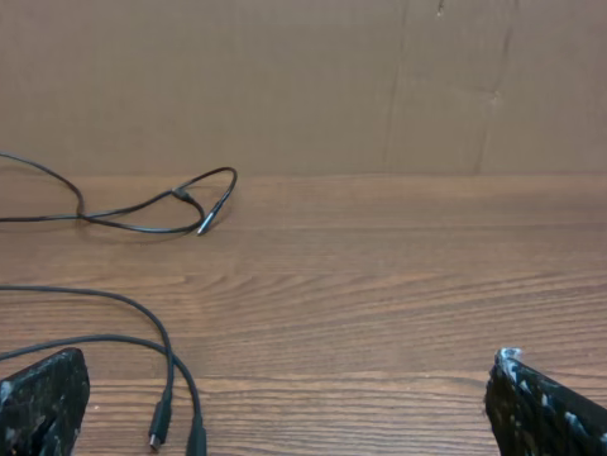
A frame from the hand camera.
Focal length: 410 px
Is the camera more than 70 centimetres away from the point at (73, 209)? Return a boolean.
False

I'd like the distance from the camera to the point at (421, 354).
Maybe 32.1 centimetres.

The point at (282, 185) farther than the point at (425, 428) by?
32.1 centimetres, approximately.

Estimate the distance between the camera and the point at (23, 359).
That's 30.5 centimetres.

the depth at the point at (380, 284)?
About 39.6 centimetres.

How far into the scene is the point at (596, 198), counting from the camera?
Estimated at 57.1 centimetres.

